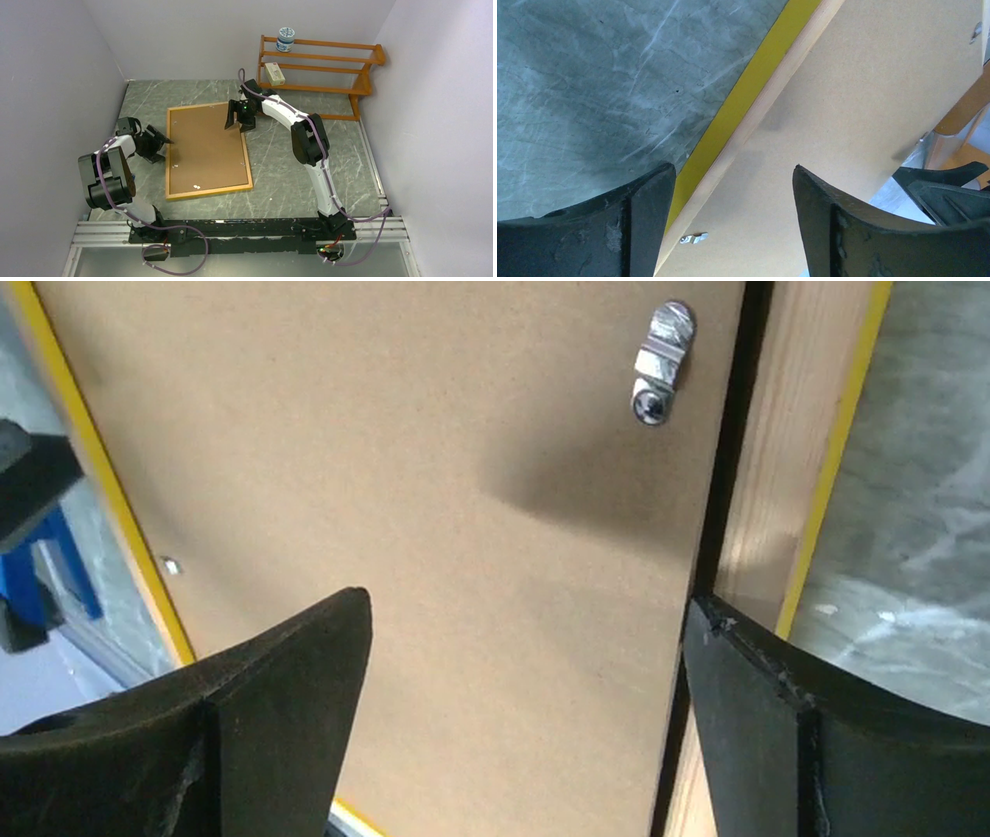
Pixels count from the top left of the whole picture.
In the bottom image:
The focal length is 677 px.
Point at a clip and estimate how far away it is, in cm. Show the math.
Location: (662, 362)
Edge pixels: (641, 421), (680, 301)
Apparent size = √((680 − 641)² + (421 − 301)²) = 126 px
Actual size ≈ 2.6 cm
Distance = focal length × actual size / apparent size = 677 × 2.6 / 126 = 14.0 cm
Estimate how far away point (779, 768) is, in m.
0.088
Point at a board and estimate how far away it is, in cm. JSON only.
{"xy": [397, 385], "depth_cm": 19.0}
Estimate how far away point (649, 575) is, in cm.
17.0
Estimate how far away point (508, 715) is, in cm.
23.8
